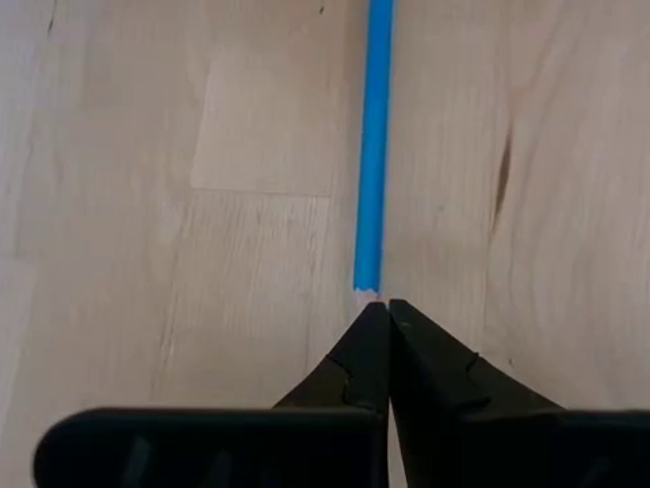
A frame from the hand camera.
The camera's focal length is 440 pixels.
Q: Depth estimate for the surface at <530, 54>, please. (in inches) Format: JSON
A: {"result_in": 5.2}
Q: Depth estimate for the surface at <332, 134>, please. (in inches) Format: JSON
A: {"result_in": 5.3}
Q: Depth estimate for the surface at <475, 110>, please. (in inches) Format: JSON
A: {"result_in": 5.1}
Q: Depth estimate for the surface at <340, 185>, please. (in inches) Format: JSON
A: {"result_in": 5.2}
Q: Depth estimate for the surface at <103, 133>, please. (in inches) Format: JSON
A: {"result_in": 5.7}
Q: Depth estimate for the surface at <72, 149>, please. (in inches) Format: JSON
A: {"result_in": 5.7}
